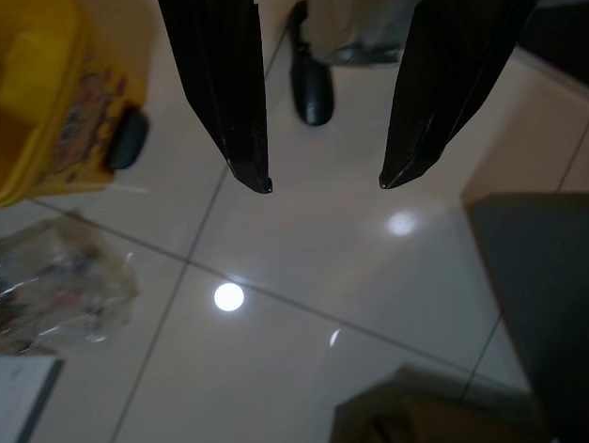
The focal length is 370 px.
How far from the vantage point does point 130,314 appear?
0.620 m

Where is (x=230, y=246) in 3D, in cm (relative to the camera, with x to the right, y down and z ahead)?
(-11.0, 4.4, 64.6)

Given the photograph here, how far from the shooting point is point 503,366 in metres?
0.766

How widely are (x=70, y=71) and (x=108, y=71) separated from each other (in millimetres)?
82

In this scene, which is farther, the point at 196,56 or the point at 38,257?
the point at 38,257

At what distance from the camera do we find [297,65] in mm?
580

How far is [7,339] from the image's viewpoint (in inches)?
21.70

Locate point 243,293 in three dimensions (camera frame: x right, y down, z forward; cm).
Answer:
(-9.0, 12.8, 65.7)

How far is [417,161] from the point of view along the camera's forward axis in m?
0.088

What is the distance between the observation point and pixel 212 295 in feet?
2.126

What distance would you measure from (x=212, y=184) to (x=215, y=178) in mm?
12

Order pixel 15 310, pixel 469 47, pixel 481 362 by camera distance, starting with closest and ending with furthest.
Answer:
pixel 469 47 < pixel 15 310 < pixel 481 362

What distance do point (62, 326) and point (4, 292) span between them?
94 millimetres

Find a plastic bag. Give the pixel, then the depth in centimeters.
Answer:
(59, 279), 55.6 centimeters

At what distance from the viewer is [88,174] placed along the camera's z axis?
0.491 meters

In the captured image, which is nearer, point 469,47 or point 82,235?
point 469,47

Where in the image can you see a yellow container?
[40,91]

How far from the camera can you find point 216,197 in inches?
24.95

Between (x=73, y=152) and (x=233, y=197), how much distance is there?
26.3 cm
